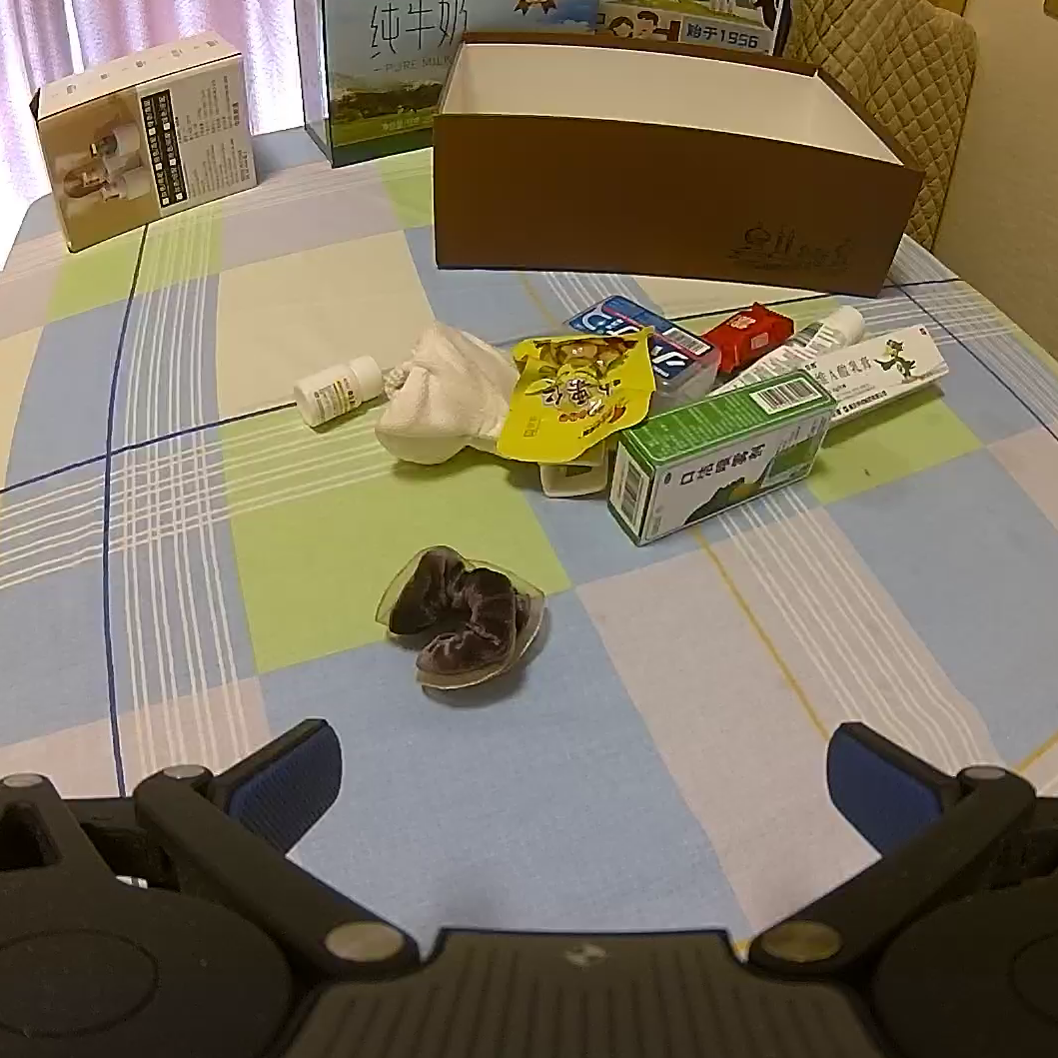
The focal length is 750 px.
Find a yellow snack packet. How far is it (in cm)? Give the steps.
Pixel: (580, 392)
Edges: (511, 403), (652, 392)
Size in the image = √((652 − 511)² + (403 − 392)²) = 141 px
Actual size ≈ 7.0 cm
Depth = focal length × actual size ÷ size in the image = 750 × 7.0 ÷ 141 = 37.2 cm
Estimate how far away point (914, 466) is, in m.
0.421
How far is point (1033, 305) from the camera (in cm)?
100.5
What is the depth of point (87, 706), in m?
0.282
